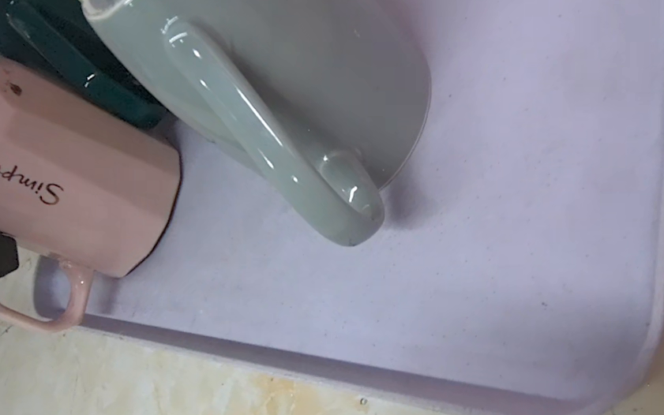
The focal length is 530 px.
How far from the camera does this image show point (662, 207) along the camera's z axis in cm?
13.4

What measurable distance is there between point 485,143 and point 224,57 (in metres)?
0.092

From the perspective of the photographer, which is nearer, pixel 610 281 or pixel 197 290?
pixel 610 281

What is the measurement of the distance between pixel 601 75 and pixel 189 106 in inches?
5.32

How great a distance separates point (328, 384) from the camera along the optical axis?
0.629 ft

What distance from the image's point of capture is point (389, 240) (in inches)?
8.19

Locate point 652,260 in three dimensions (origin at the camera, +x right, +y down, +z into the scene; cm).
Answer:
(9.3, 1.4, 13.9)

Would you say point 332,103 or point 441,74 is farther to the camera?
point 441,74

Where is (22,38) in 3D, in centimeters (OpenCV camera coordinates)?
(-14.1, -7.2, 29.2)

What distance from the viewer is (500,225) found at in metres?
0.176

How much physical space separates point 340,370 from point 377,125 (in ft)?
0.281

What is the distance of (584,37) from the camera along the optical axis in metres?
0.180

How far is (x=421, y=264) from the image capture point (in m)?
0.194

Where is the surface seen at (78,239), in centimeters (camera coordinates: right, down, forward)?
(-12.8, 1.8, 30.8)

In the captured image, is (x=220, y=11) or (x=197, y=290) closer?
(x=220, y=11)

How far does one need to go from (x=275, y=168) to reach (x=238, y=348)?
0.336ft

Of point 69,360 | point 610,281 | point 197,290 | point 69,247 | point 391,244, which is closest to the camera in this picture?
point 610,281

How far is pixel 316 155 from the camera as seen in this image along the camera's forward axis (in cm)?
19.3

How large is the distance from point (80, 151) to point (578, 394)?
258 mm

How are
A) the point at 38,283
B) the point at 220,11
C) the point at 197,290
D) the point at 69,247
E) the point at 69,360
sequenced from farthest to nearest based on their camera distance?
the point at 38,283 > the point at 69,360 > the point at 69,247 > the point at 197,290 > the point at 220,11

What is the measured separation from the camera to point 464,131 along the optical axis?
0.661 ft

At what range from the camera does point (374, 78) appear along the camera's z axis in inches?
7.62

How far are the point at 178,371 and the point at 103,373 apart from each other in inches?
2.74
